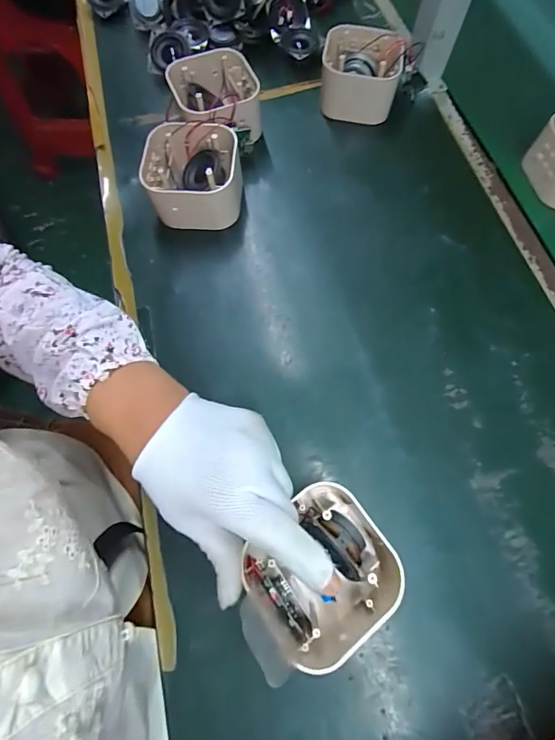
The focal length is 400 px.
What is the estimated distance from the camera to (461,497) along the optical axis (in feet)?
1.09

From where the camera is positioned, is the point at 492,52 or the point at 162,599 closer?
the point at 162,599

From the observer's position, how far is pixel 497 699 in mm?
301

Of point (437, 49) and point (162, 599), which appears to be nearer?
point (162, 599)

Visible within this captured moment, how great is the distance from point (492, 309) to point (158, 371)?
1.033 ft

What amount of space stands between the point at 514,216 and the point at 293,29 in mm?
379

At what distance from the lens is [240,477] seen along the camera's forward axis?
0.26 m

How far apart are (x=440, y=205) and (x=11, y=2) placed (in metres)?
1.16

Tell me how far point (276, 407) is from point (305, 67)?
445 mm

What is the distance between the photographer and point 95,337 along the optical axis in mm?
310

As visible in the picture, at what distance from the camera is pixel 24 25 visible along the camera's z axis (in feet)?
2.95

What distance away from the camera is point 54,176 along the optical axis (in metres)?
1.26

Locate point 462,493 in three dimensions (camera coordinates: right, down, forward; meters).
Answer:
(0.153, 0.097, 0.334)

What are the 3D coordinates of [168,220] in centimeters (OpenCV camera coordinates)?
(-11.1, -15.7, 39.6)

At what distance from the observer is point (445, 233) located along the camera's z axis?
1.307ft

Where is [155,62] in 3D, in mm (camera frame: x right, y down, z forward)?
(-151, -384, 454)

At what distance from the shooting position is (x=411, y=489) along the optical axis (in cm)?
33.8

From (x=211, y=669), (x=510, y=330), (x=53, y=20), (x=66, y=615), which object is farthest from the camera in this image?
(x=53, y=20)

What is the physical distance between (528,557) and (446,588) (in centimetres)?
7.0

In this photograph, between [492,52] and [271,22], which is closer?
[271,22]

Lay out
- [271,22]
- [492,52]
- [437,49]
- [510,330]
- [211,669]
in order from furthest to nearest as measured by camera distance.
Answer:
[492,52] > [271,22] > [437,49] > [510,330] > [211,669]

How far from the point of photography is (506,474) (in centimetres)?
33.7

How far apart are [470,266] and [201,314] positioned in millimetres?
279
